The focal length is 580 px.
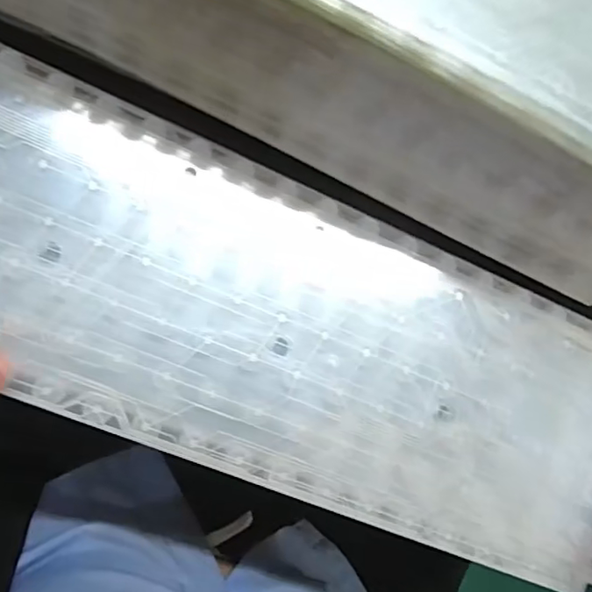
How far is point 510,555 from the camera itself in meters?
0.243

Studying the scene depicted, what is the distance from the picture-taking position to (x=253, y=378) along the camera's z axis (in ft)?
0.757

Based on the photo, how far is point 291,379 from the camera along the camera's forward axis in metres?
0.233

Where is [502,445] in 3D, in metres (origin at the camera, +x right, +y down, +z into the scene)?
(0.090, 0.065, 0.247)

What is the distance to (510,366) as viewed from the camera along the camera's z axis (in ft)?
0.821

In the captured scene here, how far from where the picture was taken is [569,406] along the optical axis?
25.6 cm

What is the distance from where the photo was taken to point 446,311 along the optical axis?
24.9cm

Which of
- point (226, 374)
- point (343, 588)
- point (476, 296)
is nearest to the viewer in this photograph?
point (226, 374)

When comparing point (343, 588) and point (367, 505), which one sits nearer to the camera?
point (367, 505)

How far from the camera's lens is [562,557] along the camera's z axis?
249 millimetres

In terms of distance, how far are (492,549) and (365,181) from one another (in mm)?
165

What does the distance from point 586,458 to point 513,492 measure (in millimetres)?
39

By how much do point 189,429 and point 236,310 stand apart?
0.050 m

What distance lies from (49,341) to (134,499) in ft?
0.766

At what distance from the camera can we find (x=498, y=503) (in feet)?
0.805

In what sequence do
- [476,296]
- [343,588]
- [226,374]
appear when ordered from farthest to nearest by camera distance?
[343,588]
[476,296]
[226,374]

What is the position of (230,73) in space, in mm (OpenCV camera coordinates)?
(-23, -79, 214)

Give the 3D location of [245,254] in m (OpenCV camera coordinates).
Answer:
(-0.020, -0.016, 0.233)

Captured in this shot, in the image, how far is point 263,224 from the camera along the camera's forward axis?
0.778 ft

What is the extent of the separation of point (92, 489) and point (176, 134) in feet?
0.924

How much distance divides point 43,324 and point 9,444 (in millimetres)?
247

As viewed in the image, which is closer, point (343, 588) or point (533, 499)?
point (533, 499)

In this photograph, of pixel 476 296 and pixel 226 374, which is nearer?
pixel 226 374
